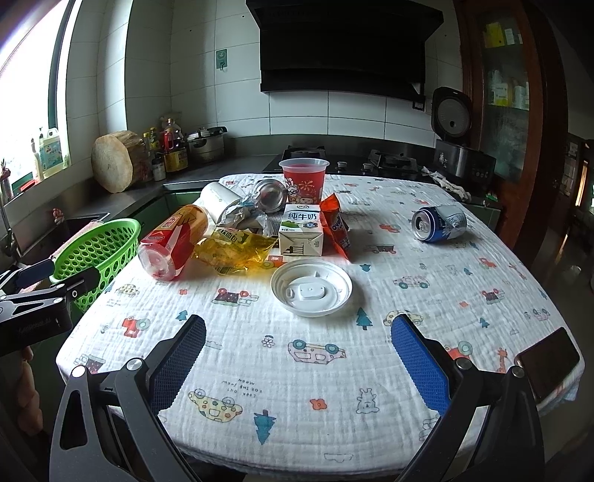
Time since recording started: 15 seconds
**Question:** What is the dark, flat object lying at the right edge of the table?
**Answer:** A smartphone

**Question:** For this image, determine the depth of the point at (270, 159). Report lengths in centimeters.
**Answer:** The point at (270, 159) is at a depth of 112.0 cm.

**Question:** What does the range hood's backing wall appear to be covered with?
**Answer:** The wall appears to be covered with white ceramic tiles.

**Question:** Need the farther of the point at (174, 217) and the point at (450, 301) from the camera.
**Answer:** In this photo, of the point at (174, 217) and the point at (450, 301), the more distant one is the point at (174, 217).

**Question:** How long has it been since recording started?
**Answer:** It has been 15 seconds since recording started.

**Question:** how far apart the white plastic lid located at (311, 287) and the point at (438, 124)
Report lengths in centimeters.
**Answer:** The 3D distance between the white plastic lid located at (311, 287) and the point at (438, 124) comes to 115.5 cm.

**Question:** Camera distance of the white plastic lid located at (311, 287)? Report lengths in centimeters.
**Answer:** The depth of the white plastic lid located at (311, 287) is 27.8 cm.

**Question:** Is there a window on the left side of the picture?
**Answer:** Yes, there is.

